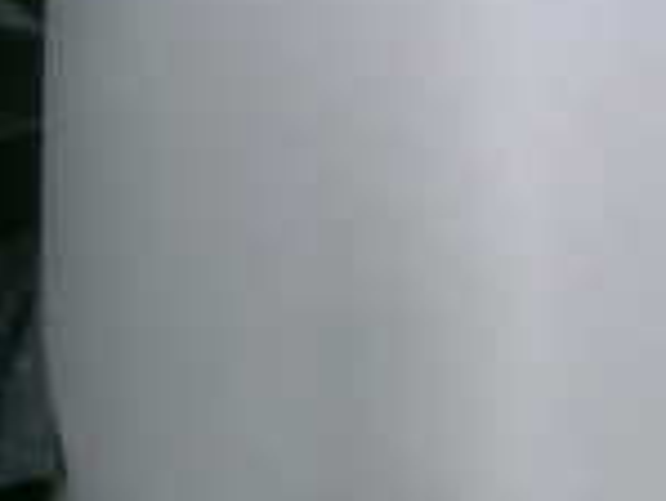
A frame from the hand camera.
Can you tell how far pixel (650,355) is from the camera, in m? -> About 0.063 m
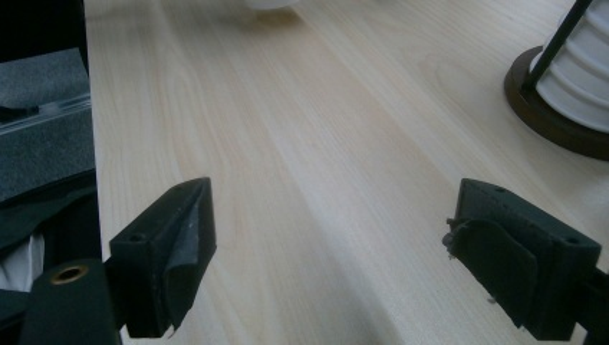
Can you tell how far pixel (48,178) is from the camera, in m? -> About 0.932 m
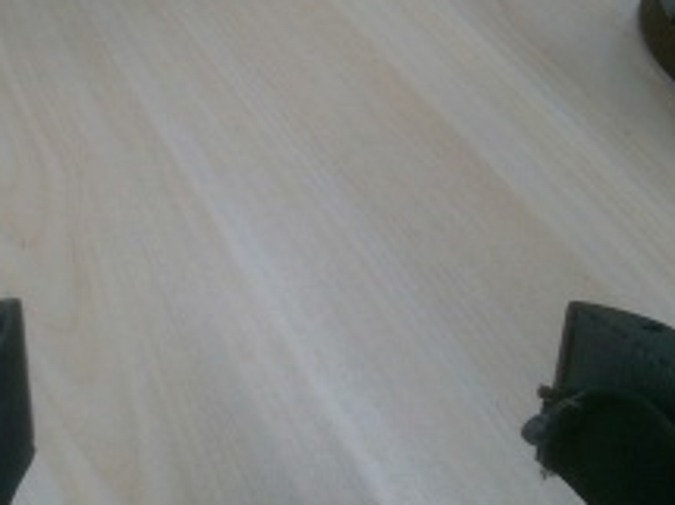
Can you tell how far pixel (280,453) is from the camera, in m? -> About 0.146 m
